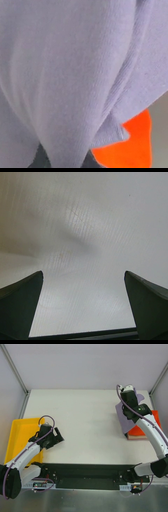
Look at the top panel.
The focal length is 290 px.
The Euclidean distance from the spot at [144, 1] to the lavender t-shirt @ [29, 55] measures 6.1 cm.
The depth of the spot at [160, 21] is 14.5 cm.
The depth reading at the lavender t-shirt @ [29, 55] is 14.4 cm.
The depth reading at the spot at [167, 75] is 15.0 cm.
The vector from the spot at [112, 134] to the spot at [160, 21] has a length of 6.2 cm.
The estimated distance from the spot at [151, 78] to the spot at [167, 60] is 1.2 cm.
